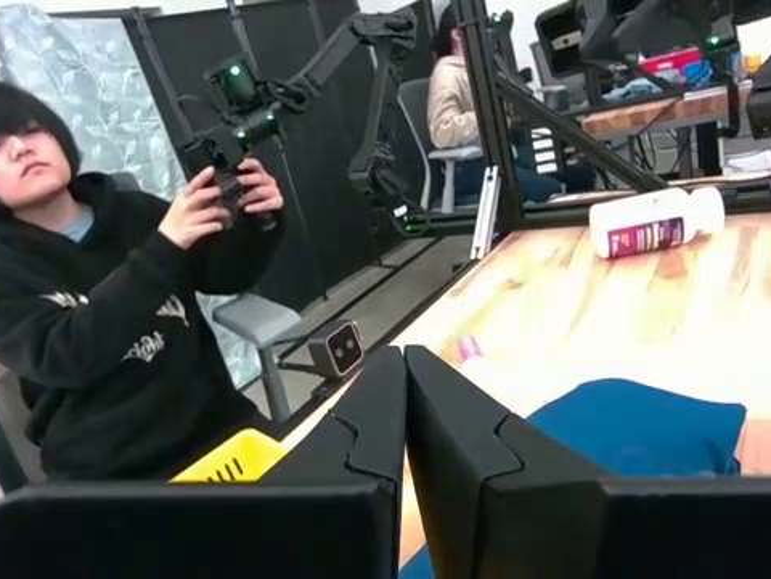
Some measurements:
(1) Does the pill bottle at x=648, y=222 fit in 4 centimetres of space side to side? Return a boolean.
Solution: false
(2) Work out whether the cap at x=705, y=198 or the yellow basket at x=248, y=452 is the more distant one.
Solution: the cap
